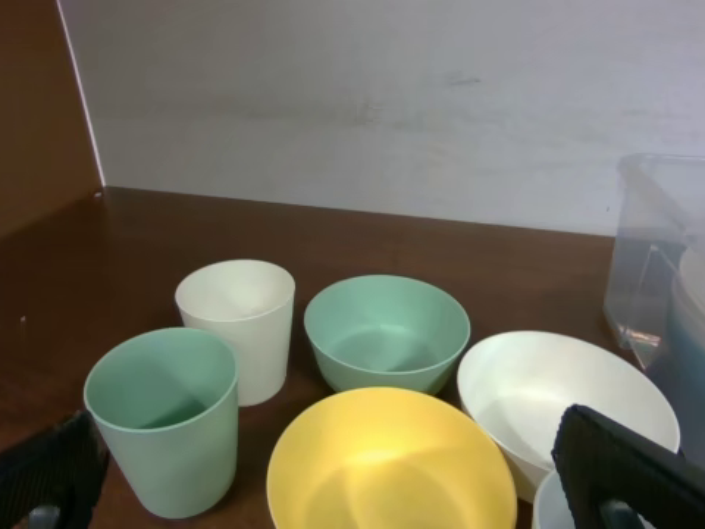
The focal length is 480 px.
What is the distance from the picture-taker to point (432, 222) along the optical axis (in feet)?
2.028

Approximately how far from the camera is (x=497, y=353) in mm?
338

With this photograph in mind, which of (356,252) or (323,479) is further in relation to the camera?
(356,252)

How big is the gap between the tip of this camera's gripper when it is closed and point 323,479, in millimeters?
201

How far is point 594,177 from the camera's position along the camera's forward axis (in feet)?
1.842

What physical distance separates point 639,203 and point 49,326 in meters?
0.498

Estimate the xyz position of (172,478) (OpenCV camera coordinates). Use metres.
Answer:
(-0.089, 0.106, 0.232)

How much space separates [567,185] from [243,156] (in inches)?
16.38

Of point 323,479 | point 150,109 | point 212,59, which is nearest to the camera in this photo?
point 323,479

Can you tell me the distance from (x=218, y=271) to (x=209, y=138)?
1.220ft

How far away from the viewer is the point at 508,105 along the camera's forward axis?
548mm

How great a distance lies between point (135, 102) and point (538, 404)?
624mm

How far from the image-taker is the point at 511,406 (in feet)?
1.105

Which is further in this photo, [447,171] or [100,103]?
[100,103]

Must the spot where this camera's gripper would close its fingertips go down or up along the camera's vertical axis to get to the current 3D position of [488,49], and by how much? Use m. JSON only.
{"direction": "up", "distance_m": 0.271}

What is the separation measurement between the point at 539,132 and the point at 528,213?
0.099m

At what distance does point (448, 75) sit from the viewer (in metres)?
0.549

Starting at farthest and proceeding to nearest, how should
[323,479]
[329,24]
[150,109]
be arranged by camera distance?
[150,109] > [329,24] > [323,479]

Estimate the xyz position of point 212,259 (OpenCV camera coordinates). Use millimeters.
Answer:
(-157, -6, 527)

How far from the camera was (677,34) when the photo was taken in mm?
484

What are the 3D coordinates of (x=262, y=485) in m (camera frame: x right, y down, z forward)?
(-0.054, 0.131, 0.280)

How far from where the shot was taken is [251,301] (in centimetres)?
35.6

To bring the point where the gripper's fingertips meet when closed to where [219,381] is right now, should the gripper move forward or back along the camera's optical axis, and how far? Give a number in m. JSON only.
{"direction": "forward", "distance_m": 0.175}

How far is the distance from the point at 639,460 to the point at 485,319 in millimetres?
366

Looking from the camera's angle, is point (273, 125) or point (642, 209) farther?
point (273, 125)

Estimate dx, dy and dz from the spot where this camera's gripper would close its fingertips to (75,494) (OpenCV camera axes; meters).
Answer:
(-0.045, 0.007, -0.012)

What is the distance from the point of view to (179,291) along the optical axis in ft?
1.012
